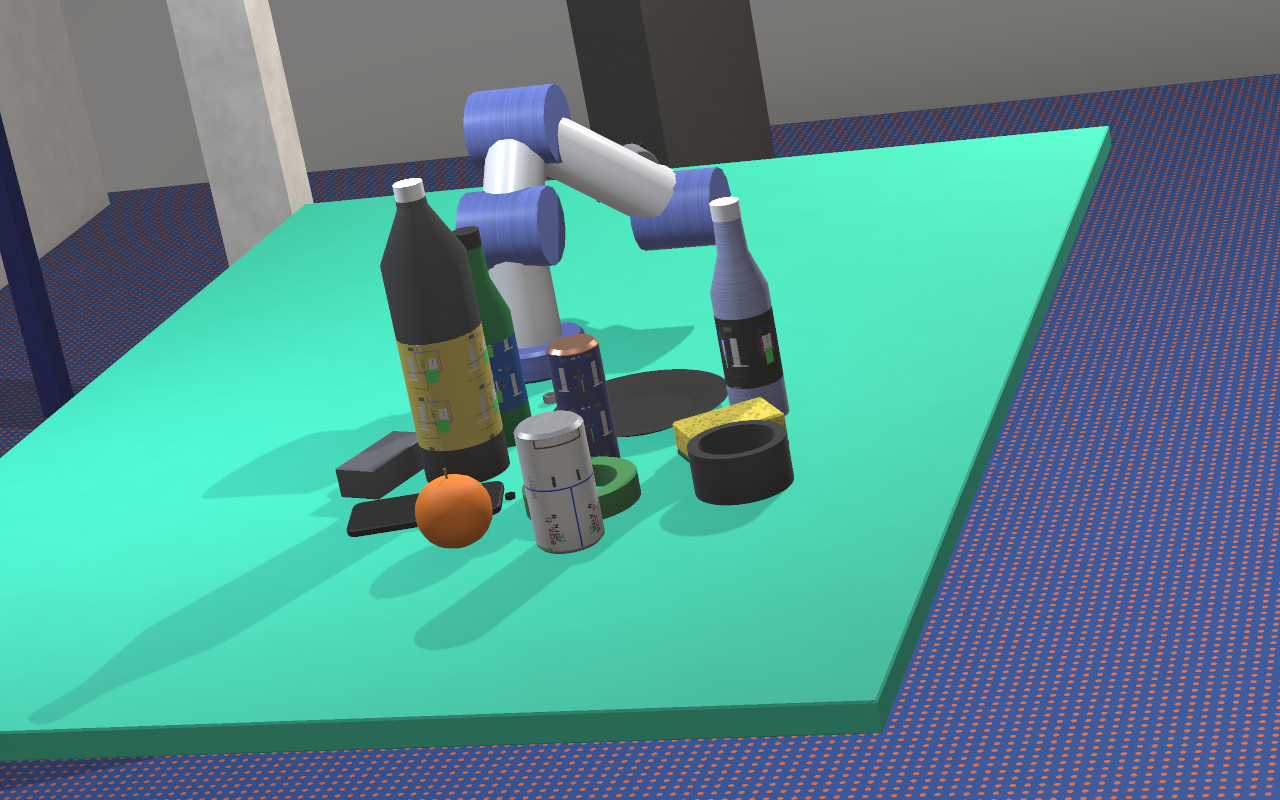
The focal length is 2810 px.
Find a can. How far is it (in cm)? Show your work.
Pixel: (584, 389)
Endpoints: (570, 335), (593, 456)
Size in the image = sqrt((593 - 570)^2 + (456 - 335)^2) = 123 px
Actual size: about 12.4 cm
Distance from the camera = focal length * actual size / size in the image = 2810 * 12.4 / 123 = 283.3 cm
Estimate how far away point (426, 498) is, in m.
2.669
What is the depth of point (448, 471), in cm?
284.7
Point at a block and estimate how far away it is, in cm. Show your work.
Pixel: (381, 467)
Endpoints: (341, 494), (418, 443)
Size in the image = sqrt((418 - 341)^2 + (494 - 443)^2) = 92 px
Actual size: about 9.7 cm
Distance from the camera = focal length * actual size / size in the image = 2810 * 9.7 / 92 = 296.3 cm
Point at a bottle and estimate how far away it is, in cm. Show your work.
Pixel: (441, 342)
Endpoints: (396, 340), (480, 322)
Size in the image = sqrt((480 - 396)^2 + (340 - 322)^2) = 86 px
Actual size: about 8.6 cm
Distance from the camera = focal length * actual size / size in the image = 2810 * 8.6 / 86 = 281.0 cm
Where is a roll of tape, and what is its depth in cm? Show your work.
Pixel: (740, 462)
Endpoints: (691, 471), (789, 454)
Size in the image = sqrt((789 - 691)^2 + (471 - 454)^2) = 99 px
Actual size: about 9.5 cm
Distance from the camera = focal length * actual size / size in the image = 2810 * 9.5 / 99 = 269.6 cm
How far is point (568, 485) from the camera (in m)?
2.609
